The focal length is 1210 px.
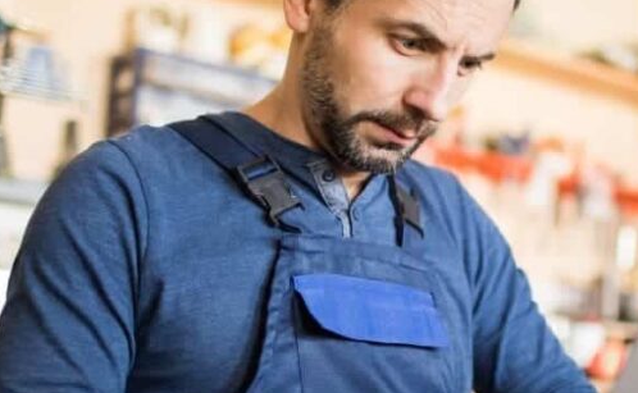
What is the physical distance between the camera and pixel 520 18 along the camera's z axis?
122 inches

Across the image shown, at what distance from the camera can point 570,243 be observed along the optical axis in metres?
3.36

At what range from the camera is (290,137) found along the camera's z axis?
1.30m

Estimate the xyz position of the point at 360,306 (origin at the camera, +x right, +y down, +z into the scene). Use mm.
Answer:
(41, 108, 1184)

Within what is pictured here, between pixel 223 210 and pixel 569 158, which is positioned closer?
pixel 223 210

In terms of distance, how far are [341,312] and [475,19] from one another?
332 mm

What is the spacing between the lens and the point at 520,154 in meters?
3.10

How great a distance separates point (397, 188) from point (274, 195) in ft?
0.65

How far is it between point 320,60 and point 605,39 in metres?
2.48

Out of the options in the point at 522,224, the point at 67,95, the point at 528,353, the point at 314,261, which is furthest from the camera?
the point at 522,224

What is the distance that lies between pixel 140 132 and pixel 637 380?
628 mm

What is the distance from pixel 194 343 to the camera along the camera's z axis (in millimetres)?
1128

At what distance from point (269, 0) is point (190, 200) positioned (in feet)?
5.55

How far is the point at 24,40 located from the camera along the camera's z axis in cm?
250

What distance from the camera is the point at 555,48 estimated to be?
126 inches

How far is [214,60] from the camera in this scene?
2617mm

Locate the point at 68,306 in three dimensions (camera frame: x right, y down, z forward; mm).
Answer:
(-213, 95, 1058)

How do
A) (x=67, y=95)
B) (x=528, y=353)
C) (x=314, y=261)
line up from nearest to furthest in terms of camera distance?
(x=314, y=261) < (x=528, y=353) < (x=67, y=95)

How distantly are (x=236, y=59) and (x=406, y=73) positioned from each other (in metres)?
1.49

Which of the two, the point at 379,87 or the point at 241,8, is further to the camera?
the point at 241,8

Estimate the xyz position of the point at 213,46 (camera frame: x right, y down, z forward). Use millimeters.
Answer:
(-224, -321, 2651)

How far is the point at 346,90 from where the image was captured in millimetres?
1245

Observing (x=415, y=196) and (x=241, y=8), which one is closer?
(x=415, y=196)
